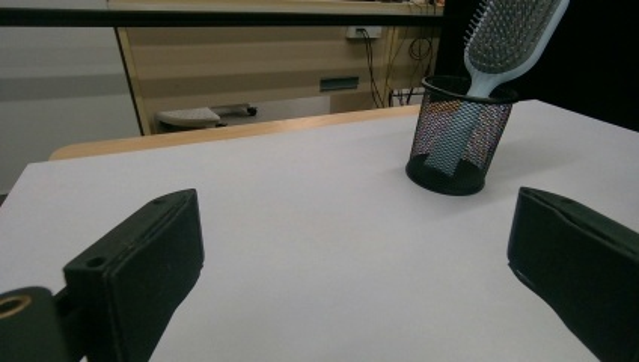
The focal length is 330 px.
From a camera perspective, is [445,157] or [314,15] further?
[314,15]

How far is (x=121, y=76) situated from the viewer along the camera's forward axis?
118.7 centimetres

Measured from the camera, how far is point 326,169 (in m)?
0.36

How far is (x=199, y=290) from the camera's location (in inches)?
8.32

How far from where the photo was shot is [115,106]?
121.9 cm

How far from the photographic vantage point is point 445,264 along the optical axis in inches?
9.51

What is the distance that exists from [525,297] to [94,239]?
0.31m

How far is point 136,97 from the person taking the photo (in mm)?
1249

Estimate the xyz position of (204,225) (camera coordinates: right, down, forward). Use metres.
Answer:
(-0.095, 0.036, 0.269)

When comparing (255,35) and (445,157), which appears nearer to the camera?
(445,157)

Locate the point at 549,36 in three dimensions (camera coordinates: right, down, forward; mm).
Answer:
(216, -136, 305)

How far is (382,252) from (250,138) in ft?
0.81

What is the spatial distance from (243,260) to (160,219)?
0.17m

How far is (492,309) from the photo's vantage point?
0.679ft

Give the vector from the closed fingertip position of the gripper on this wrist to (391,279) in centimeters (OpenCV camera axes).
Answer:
(3.9, 6.1, 11.2)

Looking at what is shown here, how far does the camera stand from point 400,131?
0.46m

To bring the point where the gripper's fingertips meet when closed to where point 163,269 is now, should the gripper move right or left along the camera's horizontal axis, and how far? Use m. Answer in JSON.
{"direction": "left", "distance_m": 0.044}

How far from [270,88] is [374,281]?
4.533ft

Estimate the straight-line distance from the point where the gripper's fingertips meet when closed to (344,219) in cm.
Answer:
17.2

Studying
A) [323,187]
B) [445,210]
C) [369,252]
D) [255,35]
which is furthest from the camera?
[255,35]

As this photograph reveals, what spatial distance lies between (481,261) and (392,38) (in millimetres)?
1533

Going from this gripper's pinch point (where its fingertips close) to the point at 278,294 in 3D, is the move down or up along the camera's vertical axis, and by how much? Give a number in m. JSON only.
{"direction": "down", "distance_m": 0.066}

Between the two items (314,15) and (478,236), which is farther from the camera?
(314,15)

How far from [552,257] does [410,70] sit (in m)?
1.76

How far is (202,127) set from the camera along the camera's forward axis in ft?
6.21

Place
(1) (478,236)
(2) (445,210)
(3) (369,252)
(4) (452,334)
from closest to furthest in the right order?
(4) (452,334), (3) (369,252), (1) (478,236), (2) (445,210)

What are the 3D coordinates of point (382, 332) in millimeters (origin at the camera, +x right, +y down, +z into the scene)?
(36, 88, 191)
